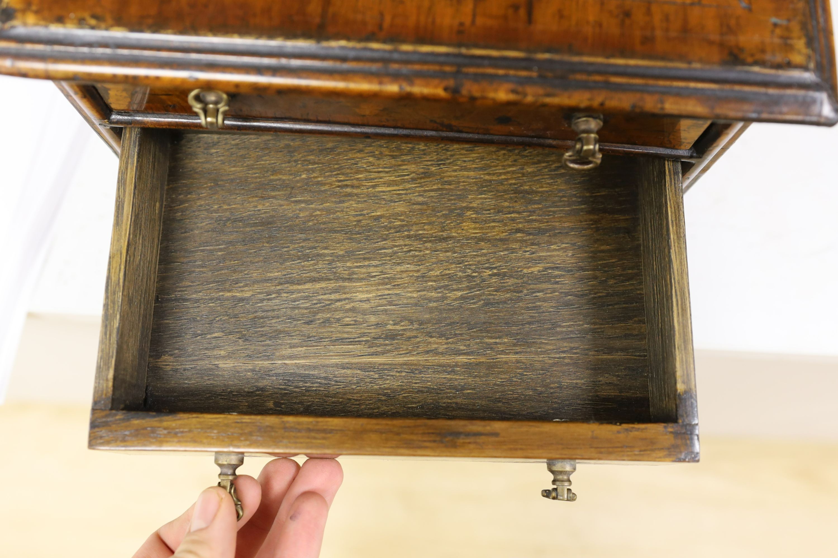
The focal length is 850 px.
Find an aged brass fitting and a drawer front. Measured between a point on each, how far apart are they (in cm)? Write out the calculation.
Aged brass fitting: pixel (230, 476), depth: about 35.8 cm
Drawer front: pixel (406, 117), depth: about 33.2 cm
Difference across the image: about 16.5 cm
Depth difference = 35.8 - 33.2 = 2.6 cm
Straight-line distance = sqrt(difference across the image^2 + depth difference^2) = sqrt(16.5^2 + 2.6^2) = 16.7 cm
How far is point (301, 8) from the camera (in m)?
0.30
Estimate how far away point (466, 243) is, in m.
0.39
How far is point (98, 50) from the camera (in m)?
0.29
